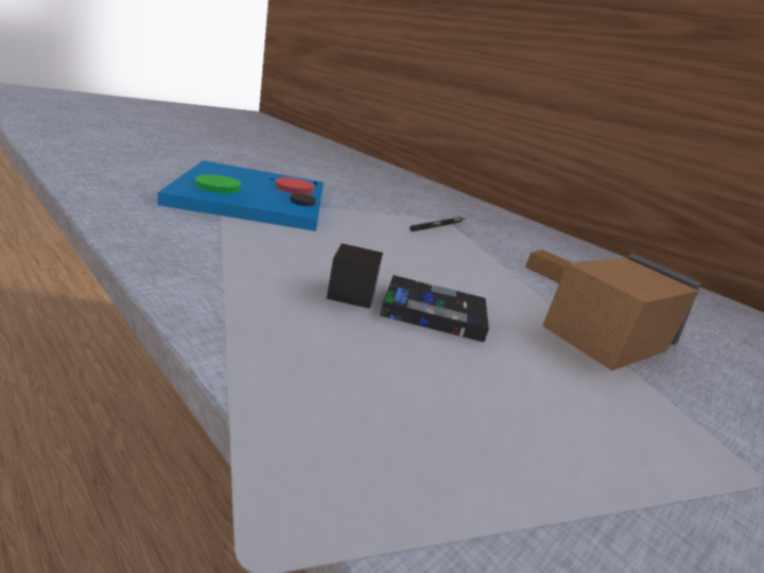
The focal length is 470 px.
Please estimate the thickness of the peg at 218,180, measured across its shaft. about 52 millimeters
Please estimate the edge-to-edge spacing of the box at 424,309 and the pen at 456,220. about 186 millimeters
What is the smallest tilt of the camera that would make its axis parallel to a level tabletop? about 24 deg
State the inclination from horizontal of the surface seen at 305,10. about 90 deg
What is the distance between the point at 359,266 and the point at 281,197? about 246 millimeters
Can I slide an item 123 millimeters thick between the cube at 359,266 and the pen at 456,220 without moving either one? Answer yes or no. yes
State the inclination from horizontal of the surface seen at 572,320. about 90 deg
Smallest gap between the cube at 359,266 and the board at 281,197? about 130 millimeters
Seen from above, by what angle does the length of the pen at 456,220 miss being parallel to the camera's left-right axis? about 49 deg
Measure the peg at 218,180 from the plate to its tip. about 8 millimeters
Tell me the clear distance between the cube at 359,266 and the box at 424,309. about 10 millimeters
